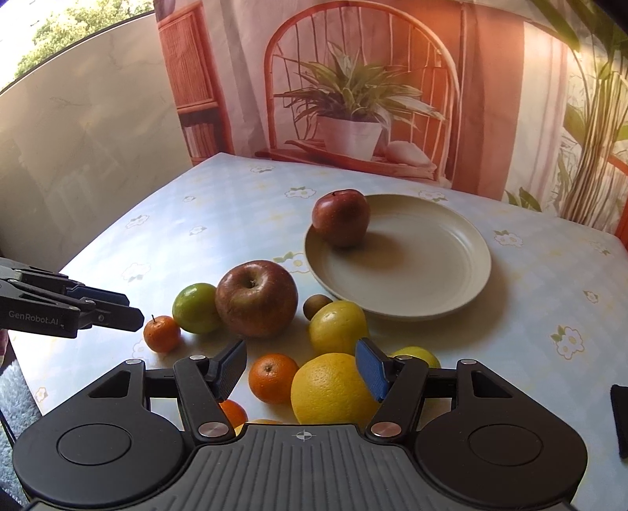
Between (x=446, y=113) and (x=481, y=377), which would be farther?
(x=446, y=113)

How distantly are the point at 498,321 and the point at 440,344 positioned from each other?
6.9 cm

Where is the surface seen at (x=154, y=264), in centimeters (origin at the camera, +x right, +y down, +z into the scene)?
(-18.8, -1.4, 34.6)

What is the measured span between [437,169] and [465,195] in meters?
0.125

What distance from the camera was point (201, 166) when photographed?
1.916 ft

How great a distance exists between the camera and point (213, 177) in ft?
1.727

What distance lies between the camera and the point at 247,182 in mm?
483

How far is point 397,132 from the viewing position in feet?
1.589

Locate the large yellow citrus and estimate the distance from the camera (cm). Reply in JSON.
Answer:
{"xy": [330, 389], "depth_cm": 15.6}

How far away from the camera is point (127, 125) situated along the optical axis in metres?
0.801

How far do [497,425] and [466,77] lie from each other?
1.723ft

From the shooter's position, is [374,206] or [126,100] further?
[126,100]

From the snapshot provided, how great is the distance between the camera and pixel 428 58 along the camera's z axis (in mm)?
358

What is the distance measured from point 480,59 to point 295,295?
1.578 ft

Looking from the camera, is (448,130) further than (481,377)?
Yes

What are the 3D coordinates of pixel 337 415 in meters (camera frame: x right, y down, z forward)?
(0.020, 0.076, 0.147)

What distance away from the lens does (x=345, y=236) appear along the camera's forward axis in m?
0.296

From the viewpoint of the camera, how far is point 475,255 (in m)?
0.268
